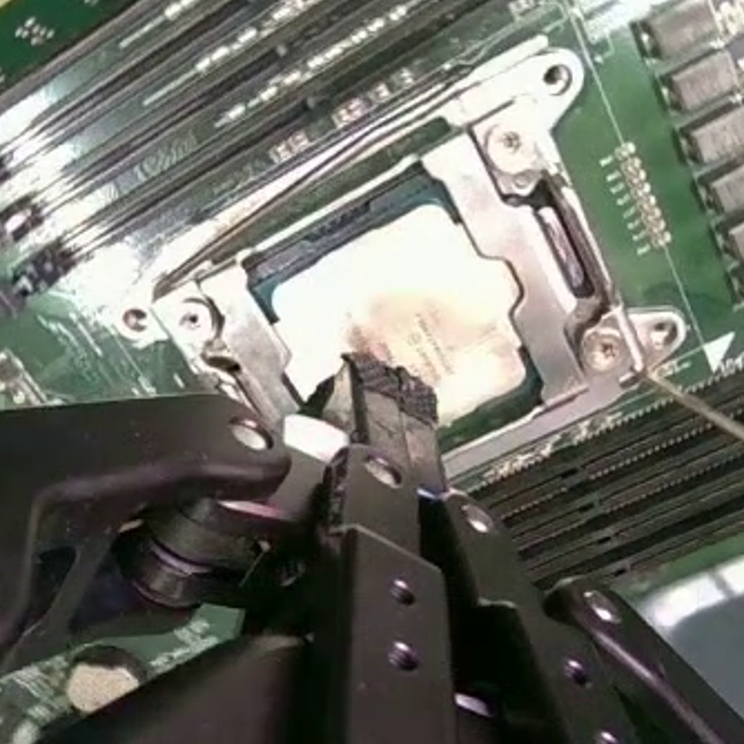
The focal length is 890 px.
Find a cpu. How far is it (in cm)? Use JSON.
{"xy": [462, 299], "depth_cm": 17.3}
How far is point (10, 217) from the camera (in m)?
0.171
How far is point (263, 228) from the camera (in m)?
0.172
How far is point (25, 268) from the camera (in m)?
0.169
